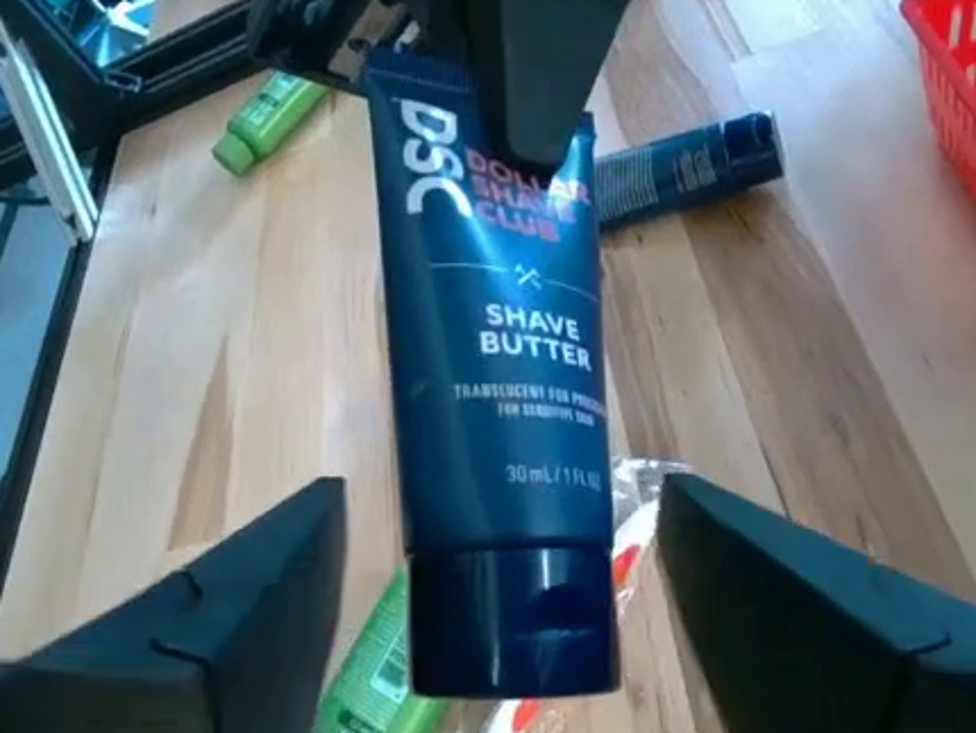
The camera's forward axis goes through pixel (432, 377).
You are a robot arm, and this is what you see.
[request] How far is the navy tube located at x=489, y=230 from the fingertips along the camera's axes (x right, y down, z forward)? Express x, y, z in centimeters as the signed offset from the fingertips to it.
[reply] -0.4, -4.2, 0.8
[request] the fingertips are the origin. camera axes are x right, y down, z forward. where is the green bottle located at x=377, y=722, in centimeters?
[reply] -3.2, 9.2, 12.4
